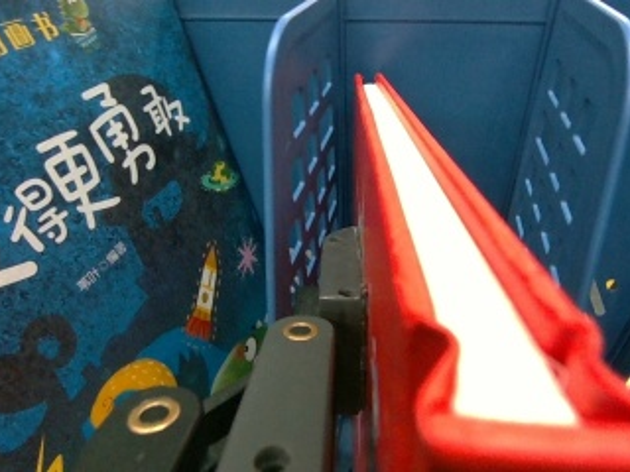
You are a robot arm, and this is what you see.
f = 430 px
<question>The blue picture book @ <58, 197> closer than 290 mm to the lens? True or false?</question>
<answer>true</answer>
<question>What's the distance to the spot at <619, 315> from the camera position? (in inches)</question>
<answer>8.8 in</answer>
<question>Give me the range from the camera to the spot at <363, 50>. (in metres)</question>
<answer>0.173 m</answer>
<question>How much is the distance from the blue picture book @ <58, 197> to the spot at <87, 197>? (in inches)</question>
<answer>0.4 in</answer>
